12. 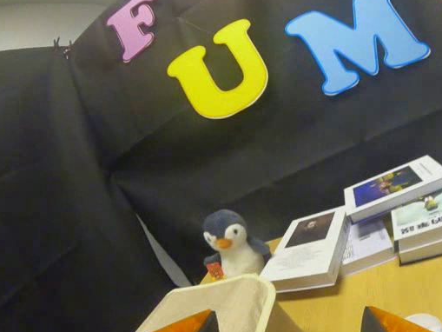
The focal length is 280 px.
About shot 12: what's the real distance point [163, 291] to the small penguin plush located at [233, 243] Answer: 686 mm.
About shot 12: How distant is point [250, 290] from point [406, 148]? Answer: 673 mm.
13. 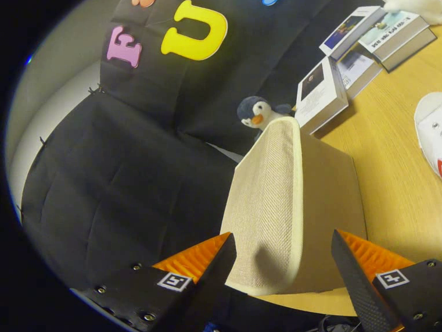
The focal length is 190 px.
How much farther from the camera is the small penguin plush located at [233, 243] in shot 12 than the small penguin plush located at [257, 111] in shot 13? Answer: 104 mm.
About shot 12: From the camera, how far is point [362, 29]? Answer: 665 mm.
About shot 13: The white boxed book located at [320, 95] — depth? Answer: 386 mm.
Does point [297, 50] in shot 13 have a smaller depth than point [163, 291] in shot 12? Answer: Yep.
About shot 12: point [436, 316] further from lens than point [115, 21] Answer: Nope.
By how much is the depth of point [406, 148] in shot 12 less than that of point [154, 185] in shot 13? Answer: 207 mm.
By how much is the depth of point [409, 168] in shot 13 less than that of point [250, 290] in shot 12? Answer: 196 mm.
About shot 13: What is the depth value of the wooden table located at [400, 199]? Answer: 175 mm.
